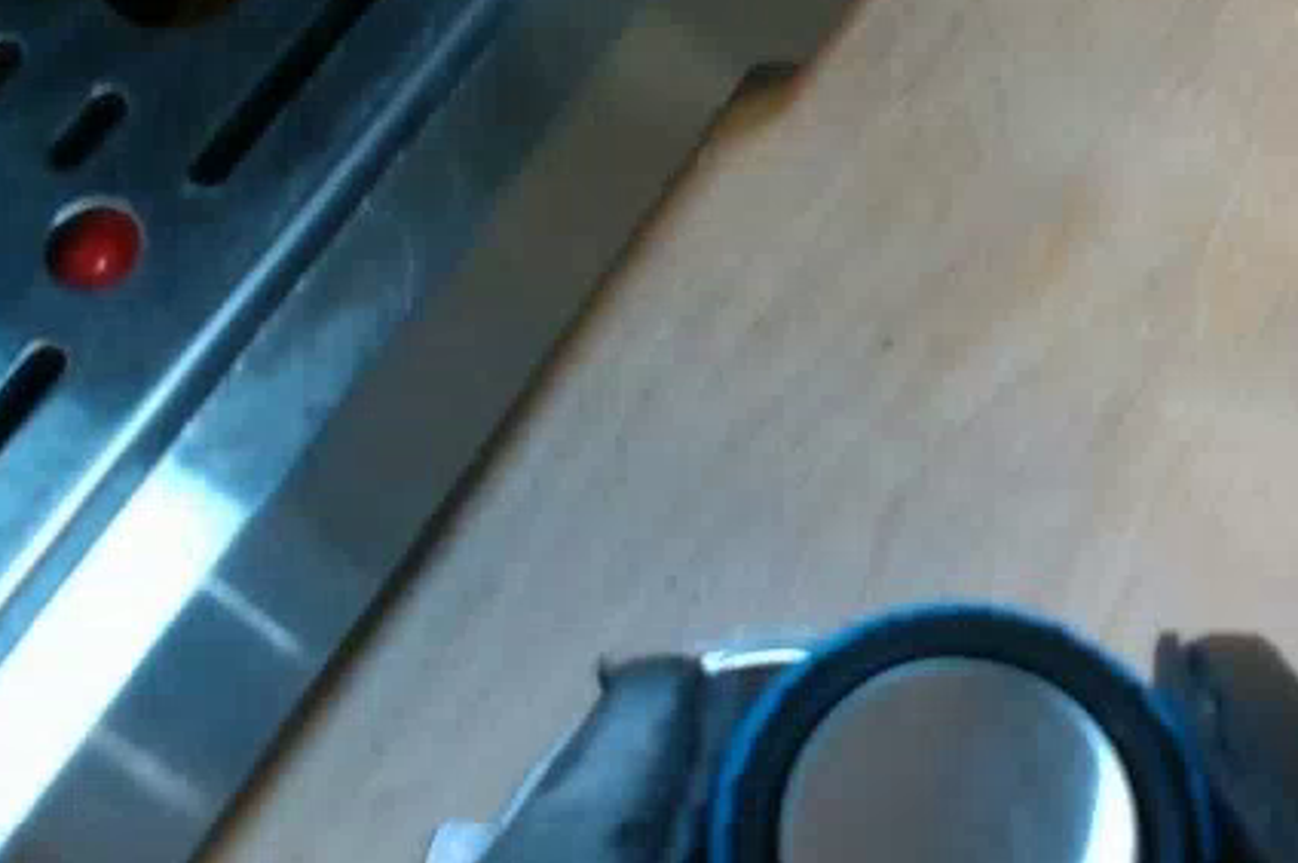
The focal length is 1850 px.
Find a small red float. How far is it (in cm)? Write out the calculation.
Position in the image: (93, 249)
Edges: (50, 247), (139, 247)
Span in pixels = 139 - 50 = 89 px
True span ≈ 1.0 cm
Depth = focal length * true span / span in pixels = 1850 * 1.0 / 89 = 20.8 cm
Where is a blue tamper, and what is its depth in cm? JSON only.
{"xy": [959, 809], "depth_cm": 9.0}
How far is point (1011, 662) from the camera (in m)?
0.095
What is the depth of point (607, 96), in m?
0.234
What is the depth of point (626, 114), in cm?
23.9
